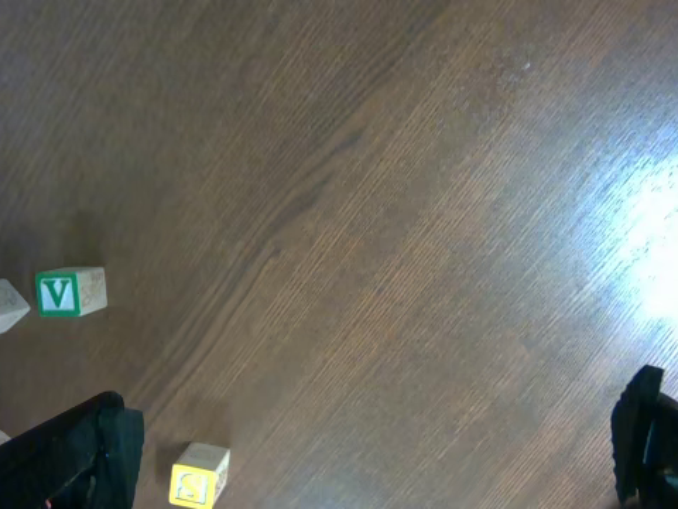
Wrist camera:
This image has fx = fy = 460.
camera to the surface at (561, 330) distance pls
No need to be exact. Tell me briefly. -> The surface at (561, 330) sits 31 centimeters from the camera.
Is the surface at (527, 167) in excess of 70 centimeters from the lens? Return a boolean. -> False
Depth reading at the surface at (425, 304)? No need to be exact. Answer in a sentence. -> From the viewpoint of this photo, the surface at (425, 304) is 31 centimeters away.
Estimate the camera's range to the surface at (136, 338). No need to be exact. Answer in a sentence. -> The surface at (136, 338) has a depth from the camera of 34 centimeters.
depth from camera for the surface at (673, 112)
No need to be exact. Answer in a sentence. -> Seen from the camera, the surface at (673, 112) lies at a depth of 28 centimeters.
